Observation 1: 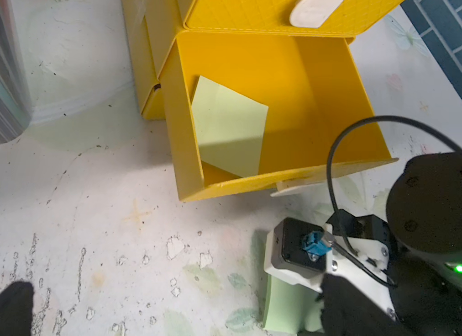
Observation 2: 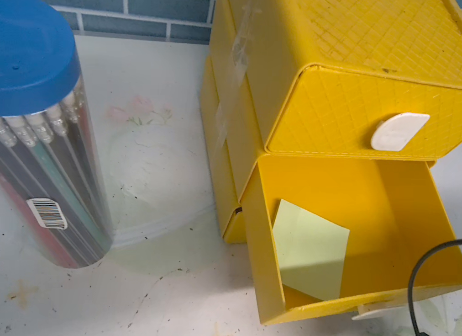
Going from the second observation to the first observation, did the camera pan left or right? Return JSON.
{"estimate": "right"}
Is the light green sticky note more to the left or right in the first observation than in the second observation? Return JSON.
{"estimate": "left"}
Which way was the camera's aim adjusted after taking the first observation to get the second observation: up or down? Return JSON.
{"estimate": "up"}
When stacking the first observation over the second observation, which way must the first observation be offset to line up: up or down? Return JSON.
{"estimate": "down"}
